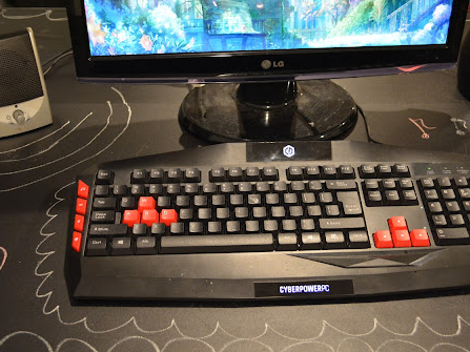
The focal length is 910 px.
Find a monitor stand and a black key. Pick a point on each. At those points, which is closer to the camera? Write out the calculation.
Monitor stand: at (269, 111), depth ≈ 114.0 cm
Black key: at (217, 243), depth ≈ 95.1 cm
Depths: 95.1 < 114.0
Closer to the camera: black key
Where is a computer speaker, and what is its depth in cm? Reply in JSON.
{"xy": [8, 83], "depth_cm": 111.8}
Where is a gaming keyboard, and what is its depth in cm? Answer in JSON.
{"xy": [289, 223], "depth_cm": 96.2}
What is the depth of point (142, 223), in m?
0.965
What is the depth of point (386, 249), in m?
0.954
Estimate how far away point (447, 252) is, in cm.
95.5
